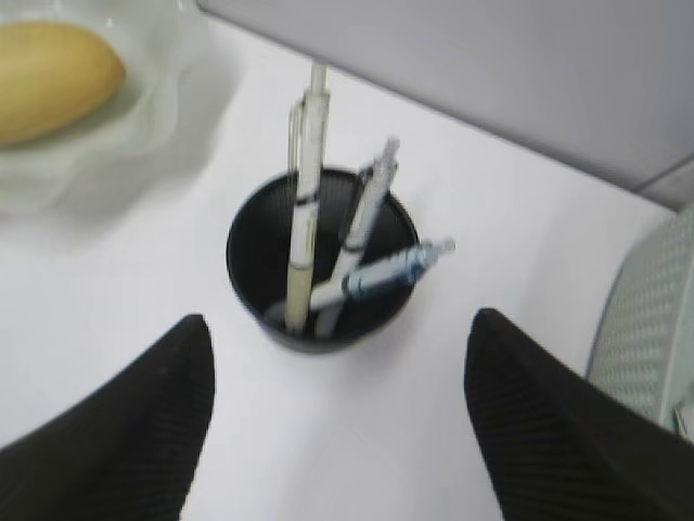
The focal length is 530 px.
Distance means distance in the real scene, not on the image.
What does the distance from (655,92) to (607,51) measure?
37 mm

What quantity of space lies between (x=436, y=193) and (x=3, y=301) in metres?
0.26

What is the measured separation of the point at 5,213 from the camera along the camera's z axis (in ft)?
1.03

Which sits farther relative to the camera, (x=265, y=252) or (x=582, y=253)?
(x=582, y=253)

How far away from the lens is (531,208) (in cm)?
34.4

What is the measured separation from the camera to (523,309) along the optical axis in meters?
0.32

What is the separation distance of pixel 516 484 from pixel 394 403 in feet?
0.70

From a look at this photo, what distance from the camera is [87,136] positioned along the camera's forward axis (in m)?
0.33

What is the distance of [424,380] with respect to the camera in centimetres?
30.8

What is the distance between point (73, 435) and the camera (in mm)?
74

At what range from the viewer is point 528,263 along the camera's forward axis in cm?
33.3

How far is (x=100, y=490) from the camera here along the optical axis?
0.07m

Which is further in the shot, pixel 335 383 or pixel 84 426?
pixel 335 383

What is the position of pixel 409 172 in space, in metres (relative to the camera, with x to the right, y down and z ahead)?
(0.039, -0.044, 0.344)

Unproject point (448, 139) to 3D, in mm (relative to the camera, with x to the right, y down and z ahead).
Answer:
(66, -67, 354)

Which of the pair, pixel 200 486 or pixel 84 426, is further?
pixel 200 486

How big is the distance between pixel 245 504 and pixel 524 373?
23.9 centimetres
